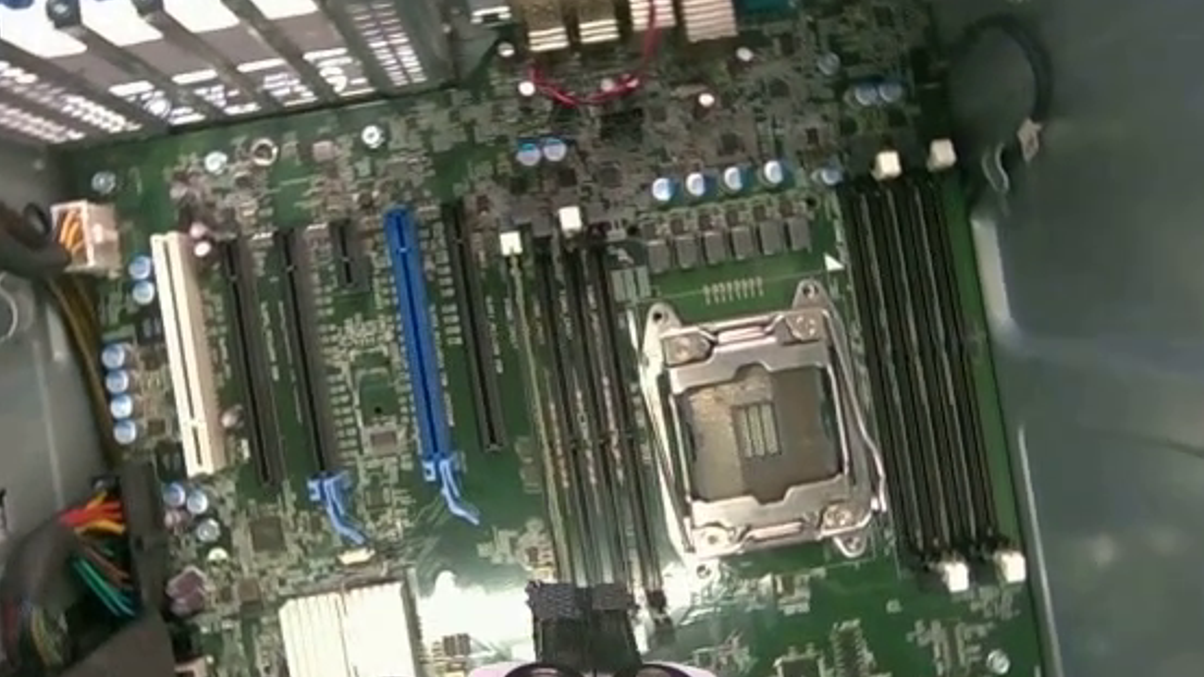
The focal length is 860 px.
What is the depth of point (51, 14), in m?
0.208
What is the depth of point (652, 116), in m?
0.318
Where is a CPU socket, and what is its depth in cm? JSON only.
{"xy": [769, 456], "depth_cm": 31.3}
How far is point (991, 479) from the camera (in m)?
0.317
